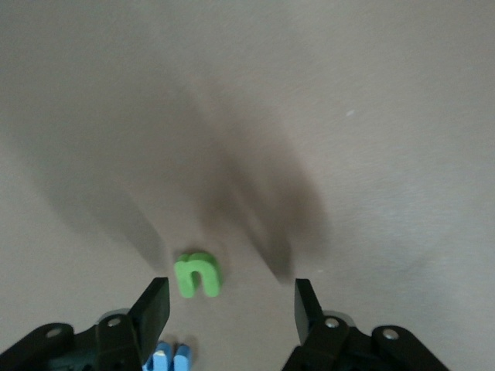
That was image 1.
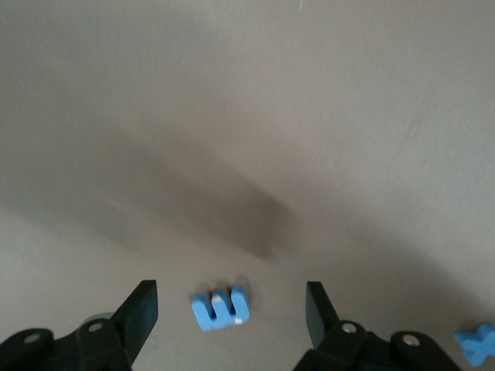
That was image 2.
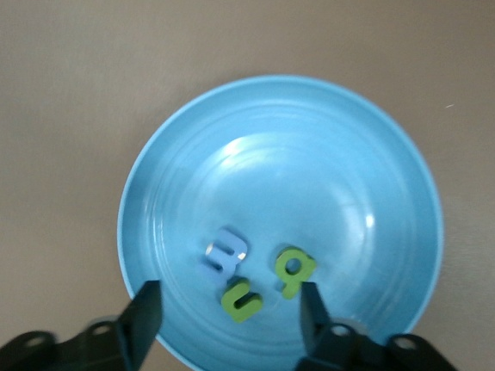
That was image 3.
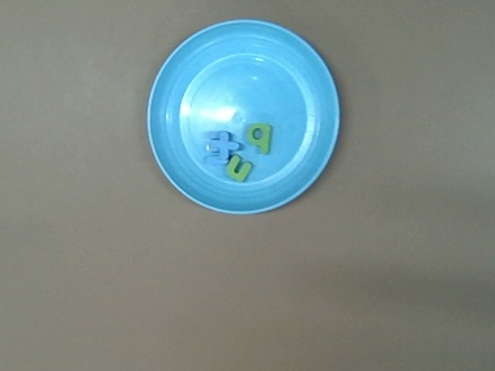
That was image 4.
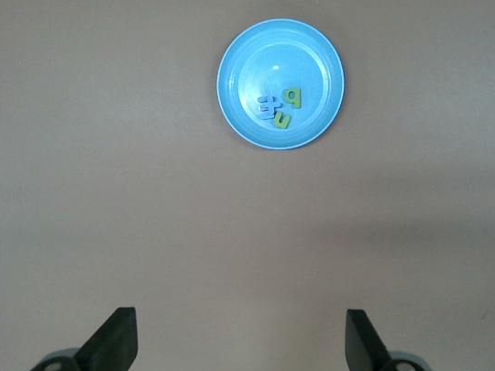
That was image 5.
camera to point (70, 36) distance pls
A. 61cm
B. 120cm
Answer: A.
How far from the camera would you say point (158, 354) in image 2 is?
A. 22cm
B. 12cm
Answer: A.
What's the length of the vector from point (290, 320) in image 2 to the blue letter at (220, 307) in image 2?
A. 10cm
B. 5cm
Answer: B.
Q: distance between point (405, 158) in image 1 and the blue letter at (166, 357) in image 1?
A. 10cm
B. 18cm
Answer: B.
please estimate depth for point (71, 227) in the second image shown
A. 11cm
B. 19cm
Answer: B.
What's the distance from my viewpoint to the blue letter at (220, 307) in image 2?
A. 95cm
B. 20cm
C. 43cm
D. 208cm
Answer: B.
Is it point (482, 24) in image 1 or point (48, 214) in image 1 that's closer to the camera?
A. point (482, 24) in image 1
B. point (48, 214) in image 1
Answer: A.
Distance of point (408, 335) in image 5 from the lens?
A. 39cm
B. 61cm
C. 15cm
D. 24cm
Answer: B.
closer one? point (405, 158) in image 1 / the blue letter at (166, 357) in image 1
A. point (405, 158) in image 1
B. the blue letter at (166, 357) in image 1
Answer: A.
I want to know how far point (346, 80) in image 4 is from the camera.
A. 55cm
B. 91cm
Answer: A.
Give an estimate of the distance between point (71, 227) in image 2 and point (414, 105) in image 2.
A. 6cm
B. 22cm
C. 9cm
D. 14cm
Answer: B.
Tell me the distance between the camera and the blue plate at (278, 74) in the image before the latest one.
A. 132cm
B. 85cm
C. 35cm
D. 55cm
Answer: D.
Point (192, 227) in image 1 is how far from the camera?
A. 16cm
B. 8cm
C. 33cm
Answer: A.
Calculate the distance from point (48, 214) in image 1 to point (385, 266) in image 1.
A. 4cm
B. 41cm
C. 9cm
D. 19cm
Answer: D.
